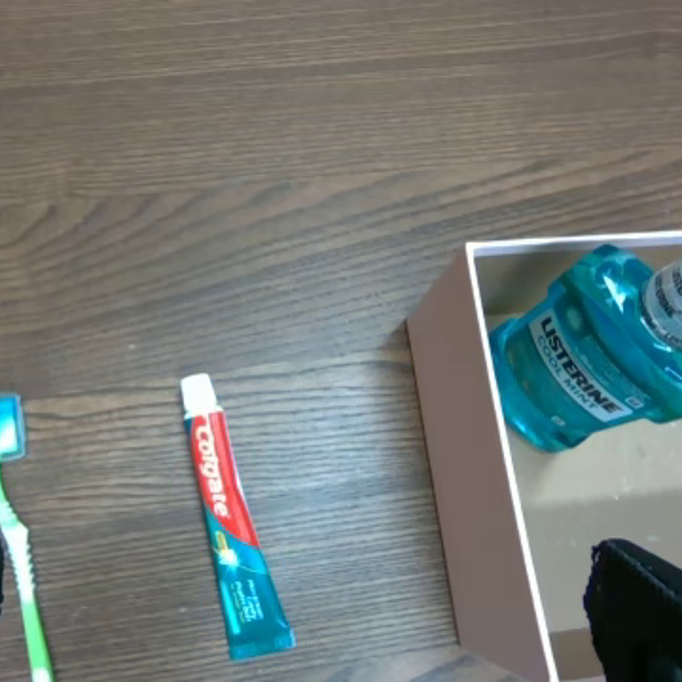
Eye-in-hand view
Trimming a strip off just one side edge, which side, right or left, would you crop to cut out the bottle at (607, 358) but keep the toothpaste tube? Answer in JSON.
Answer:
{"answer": "right"}
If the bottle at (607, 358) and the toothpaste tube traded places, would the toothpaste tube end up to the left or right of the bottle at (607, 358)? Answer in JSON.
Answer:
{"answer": "right"}
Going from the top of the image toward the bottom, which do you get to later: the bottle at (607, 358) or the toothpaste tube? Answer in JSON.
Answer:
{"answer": "the toothpaste tube"}
